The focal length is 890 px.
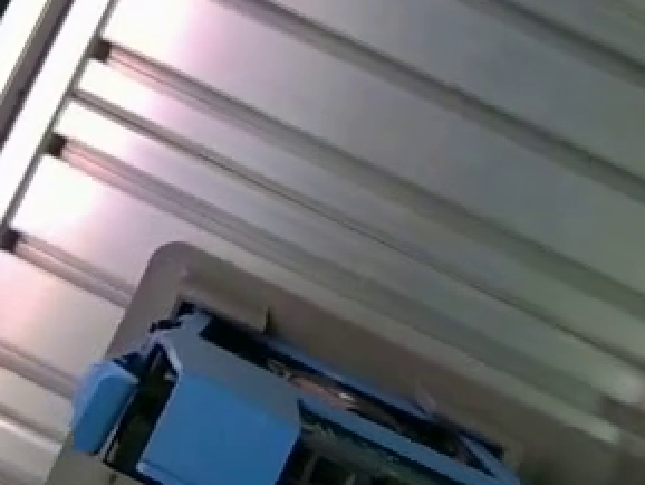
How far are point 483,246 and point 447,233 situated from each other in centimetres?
1.4

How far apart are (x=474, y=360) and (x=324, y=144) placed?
9.8 centimetres

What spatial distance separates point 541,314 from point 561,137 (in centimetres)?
6.7

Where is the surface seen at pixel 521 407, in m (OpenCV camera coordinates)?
(0.073, 0.060, 0.333)

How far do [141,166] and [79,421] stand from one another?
17.6 centimetres

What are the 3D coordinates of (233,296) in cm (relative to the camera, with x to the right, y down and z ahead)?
(-3.3, 1.9, 32.1)

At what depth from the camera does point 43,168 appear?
0.328m

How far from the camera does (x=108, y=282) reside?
331 mm

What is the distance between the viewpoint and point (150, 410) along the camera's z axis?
0.176 metres

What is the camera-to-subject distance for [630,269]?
0.339 m

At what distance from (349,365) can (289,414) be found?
14.6cm

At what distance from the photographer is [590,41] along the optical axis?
33.7 centimetres

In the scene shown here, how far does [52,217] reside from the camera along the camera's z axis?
328 millimetres

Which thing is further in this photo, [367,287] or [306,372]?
[367,287]

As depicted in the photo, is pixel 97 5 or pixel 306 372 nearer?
pixel 306 372

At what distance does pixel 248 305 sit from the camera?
12.47 inches

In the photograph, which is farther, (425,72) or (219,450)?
(425,72)

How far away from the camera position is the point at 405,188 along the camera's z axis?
0.335m

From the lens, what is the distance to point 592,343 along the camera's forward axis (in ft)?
1.116

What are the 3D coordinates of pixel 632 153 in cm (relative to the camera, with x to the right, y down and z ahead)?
(11.7, -3.4, 33.8)

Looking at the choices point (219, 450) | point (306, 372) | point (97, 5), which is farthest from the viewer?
point (97, 5)

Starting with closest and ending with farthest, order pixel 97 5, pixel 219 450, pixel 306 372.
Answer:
1. pixel 219 450
2. pixel 306 372
3. pixel 97 5

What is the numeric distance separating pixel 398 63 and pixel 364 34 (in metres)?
0.017
